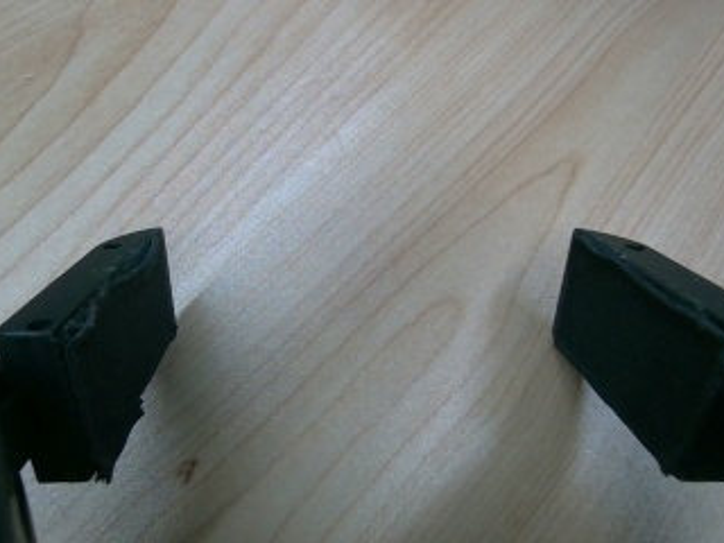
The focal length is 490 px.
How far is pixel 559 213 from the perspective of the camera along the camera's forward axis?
0.377ft

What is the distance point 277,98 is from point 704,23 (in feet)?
0.404

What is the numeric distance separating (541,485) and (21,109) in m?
0.145

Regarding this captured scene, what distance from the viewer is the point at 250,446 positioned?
3.52 inches

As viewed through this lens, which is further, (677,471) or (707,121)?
(707,121)

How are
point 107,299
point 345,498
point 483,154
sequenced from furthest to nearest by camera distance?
point 483,154
point 345,498
point 107,299

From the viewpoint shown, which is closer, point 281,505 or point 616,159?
point 281,505

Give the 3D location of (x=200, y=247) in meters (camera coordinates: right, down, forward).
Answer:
(-0.036, -0.005, 0.105)

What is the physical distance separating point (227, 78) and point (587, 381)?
0.110m

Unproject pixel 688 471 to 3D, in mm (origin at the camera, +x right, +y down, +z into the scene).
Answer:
(44, 27, 69)

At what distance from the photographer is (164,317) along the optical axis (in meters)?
0.087

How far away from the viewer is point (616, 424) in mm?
96

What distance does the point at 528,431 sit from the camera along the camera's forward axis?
95 mm

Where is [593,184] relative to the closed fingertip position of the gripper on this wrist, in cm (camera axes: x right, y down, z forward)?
(5.2, -2.7, 0.6)

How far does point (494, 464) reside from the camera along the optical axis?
0.092 metres

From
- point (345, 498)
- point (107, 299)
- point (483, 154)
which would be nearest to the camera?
point (107, 299)

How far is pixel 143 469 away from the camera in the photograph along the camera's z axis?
0.087m

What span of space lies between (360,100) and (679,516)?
10.9 centimetres

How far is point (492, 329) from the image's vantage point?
10.3 cm

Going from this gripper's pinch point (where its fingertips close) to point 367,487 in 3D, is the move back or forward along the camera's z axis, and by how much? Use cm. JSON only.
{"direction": "back", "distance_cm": 2.5}

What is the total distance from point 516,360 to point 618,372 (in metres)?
0.023

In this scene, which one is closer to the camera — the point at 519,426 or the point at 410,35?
the point at 519,426

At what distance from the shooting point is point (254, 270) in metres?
0.104

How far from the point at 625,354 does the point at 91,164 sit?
0.116m

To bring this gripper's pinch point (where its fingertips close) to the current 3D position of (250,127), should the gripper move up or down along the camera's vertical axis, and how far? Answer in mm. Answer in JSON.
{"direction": "up", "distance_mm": 42}

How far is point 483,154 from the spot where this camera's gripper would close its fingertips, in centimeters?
4.4

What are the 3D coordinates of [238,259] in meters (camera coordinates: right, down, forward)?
(-0.027, -0.003, 0.105)
